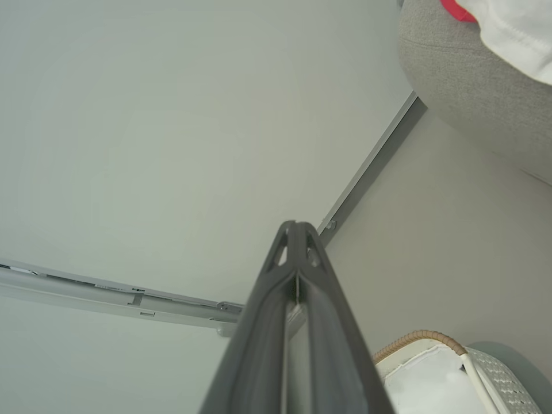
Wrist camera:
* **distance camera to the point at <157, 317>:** 30.9 inches
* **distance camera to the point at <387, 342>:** 23.2 inches
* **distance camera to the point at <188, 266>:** 33.5 inches
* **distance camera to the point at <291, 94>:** 24.1 inches
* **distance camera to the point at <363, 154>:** 28.3 inches
